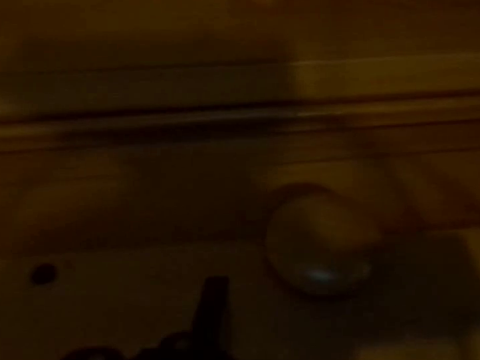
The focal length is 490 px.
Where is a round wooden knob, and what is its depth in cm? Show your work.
Location: (320, 242)
Endpoints: (267, 226), (370, 260)
Span in pixels = sqrt((370 - 267)^2 + (260 - 226)^2) = 108 px
True span: about 4.2 cm
Depth = focal length * true span / span in pixels = 490 * 4.2 / 108 = 19.1 cm
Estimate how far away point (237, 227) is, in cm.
20.7
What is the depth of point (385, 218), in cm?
21.1
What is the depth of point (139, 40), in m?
0.278
